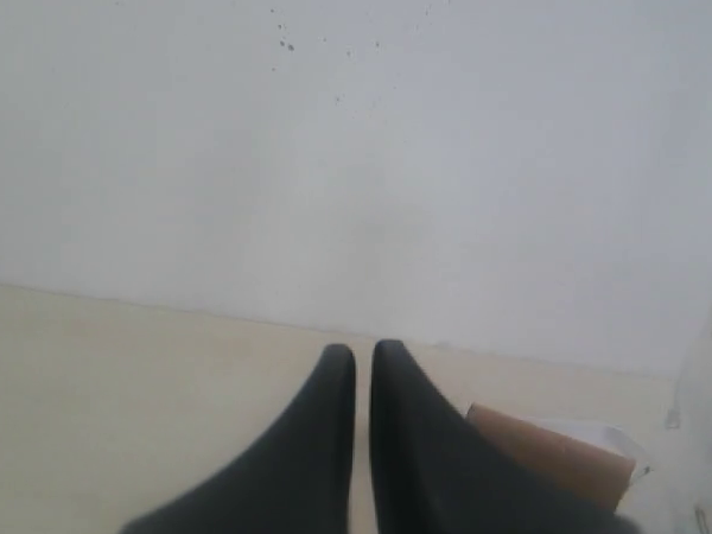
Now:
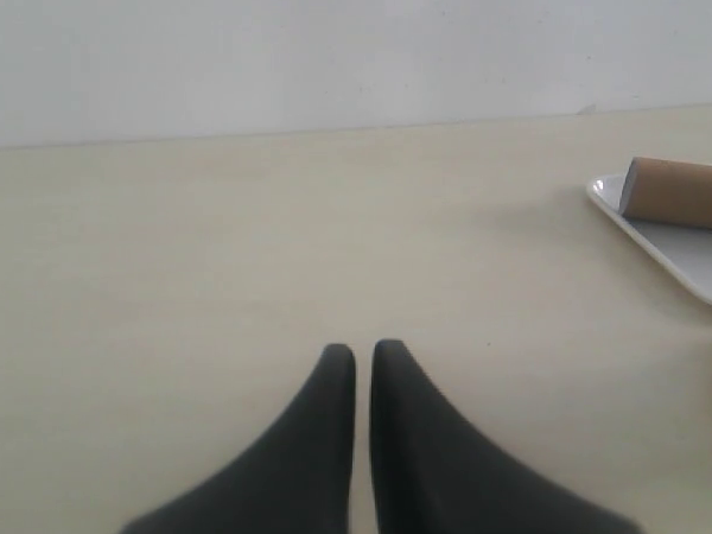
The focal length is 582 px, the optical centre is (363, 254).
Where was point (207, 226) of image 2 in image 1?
[51, 400]
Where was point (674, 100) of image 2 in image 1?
[512, 356]
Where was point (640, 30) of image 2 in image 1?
[489, 293]
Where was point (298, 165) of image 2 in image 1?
[167, 349]
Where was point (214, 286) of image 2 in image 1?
[40, 473]
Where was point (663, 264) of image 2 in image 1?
hidden
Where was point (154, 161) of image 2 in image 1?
[14, 316]
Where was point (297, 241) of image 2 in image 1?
[145, 434]
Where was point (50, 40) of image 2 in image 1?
out of view
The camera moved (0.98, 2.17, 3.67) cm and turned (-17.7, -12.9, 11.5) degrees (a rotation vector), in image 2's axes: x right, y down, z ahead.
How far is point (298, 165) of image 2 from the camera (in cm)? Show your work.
Match in image 1: (167, 349)
Lens distortion: small
With the camera's turn undone = (167, 349) rotated by (17.7, 12.9, -11.5) degrees = (310, 190)
Parallax in y = 190 - 165 = 25 px
Pixels from centre = 190 - 254 = -64 px
Depth = (focal length * move down - pixels from centre * move ahead) / parallax = (582 * 2.17 - (-64) * 3.67) / 25 = (1262.94 - (-234.88)) / 25 = 1497.82 / 25 = 59.9 cm
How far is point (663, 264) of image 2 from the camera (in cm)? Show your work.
Match in image 1: hidden, so can't triangulate
Depth ≈ 43.6 cm
